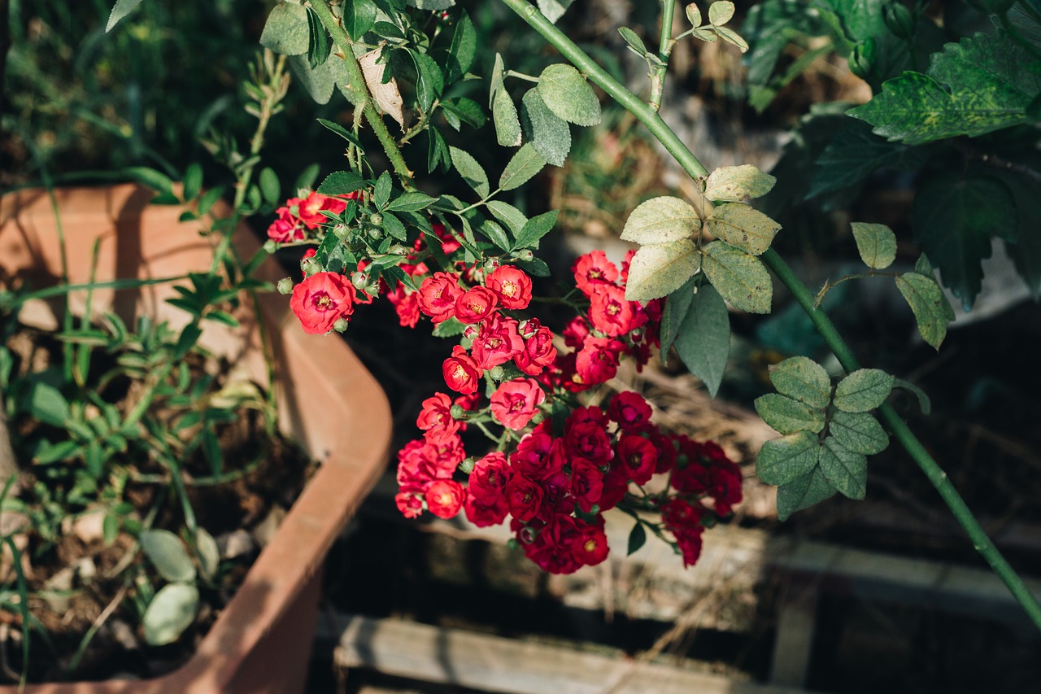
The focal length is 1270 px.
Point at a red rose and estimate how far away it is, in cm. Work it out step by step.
Location: (322, 301)
Edges: (299, 318), (350, 281)
Size in the image = √((350 - 299)² + (318 - 281)²) = 63 px
Actual size ≈ 2.8 cm
Distance from the camera = focal length × actual size / size in the image = 1270 × 2.8 / 63 = 56.4 cm
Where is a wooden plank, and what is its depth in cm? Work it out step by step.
Location: (516, 661)
Edges: (341, 641), (799, 691)
Size in the image = √((799 - 341)² + (691 - 641)²) = 461 px
Actual size ≈ 33.0 cm
Distance from the camera = focal length × actual size / size in the image = 1270 × 33.0 / 461 = 90.9 cm
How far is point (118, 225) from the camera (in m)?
0.851
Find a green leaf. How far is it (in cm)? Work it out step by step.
Location: (962, 226)
Edges: (965, 308), (966, 176)
Size in the image = √((966 - 965)² + (308 - 176)²) = 132 px
Actual size ≈ 7.7 cm
Distance from the camera = focal length × actual size / size in the image = 1270 × 7.7 / 132 = 74.1 cm
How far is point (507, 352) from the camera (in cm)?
57.0
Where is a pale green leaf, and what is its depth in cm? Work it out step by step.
Location: (705, 337)
Edges: (702, 285), (709, 394)
Size in the image = √((709 - 702)² + (394 - 285)²) = 109 px
Actual size ≈ 5.2 cm
Distance from the camera = focal length × actual size / size in the image = 1270 × 5.2 / 109 = 60.6 cm
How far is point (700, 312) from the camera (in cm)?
60.2
